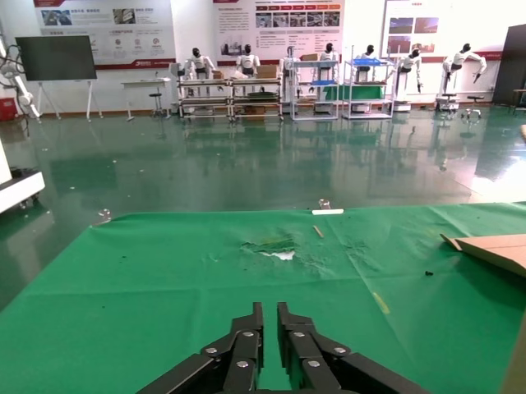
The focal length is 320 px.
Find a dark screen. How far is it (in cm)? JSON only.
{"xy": [57, 57], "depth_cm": 504.1}
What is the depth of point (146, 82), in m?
5.279
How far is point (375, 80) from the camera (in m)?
5.031
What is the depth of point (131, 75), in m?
5.348
